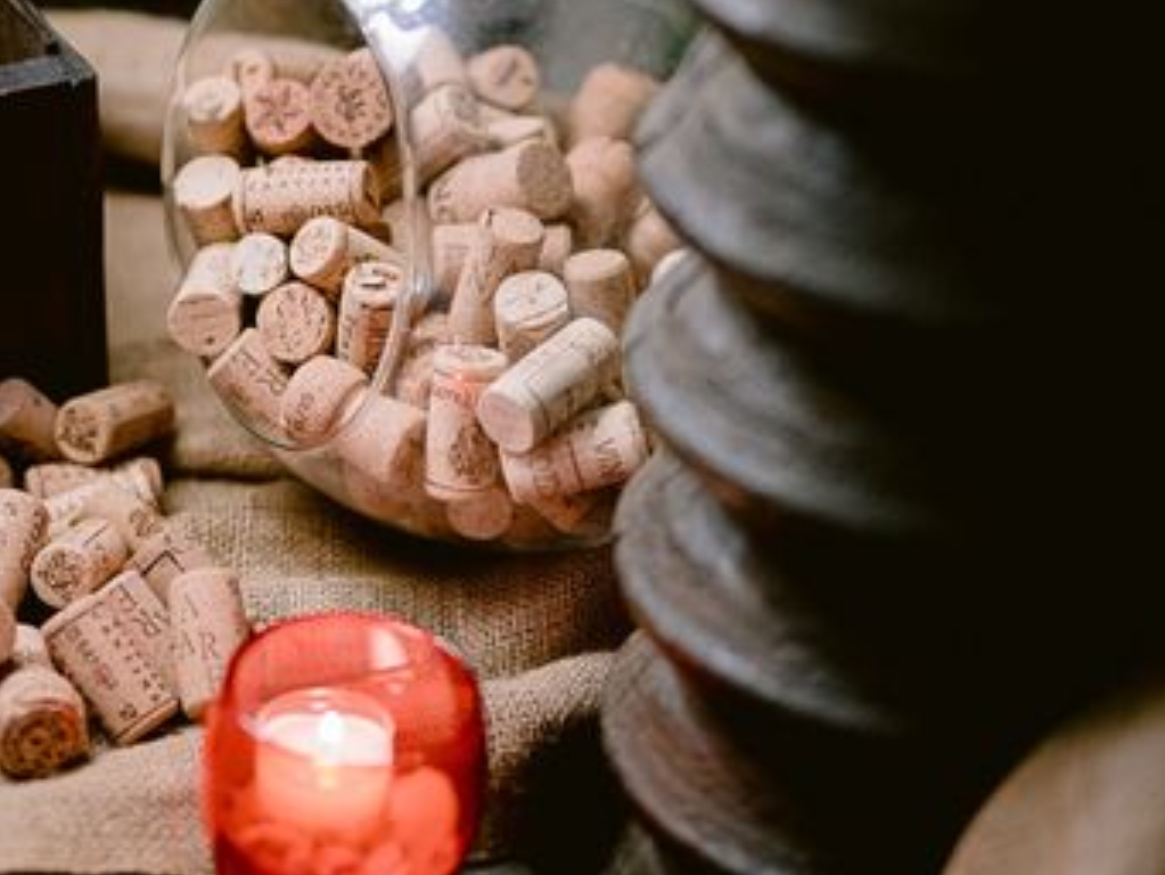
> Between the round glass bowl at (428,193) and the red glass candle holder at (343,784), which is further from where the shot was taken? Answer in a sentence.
Between the red glass candle holder at (343,784) and the round glass bowl at (428,193), the one lying at greater depth is the round glass bowl.
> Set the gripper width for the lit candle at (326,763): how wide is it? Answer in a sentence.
The real width of the lit candle at (326,763) is roughly 3.8 cm.
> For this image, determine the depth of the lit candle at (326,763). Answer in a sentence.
The lit candle at (326,763) appears at a camera distance of 99.9 cm.
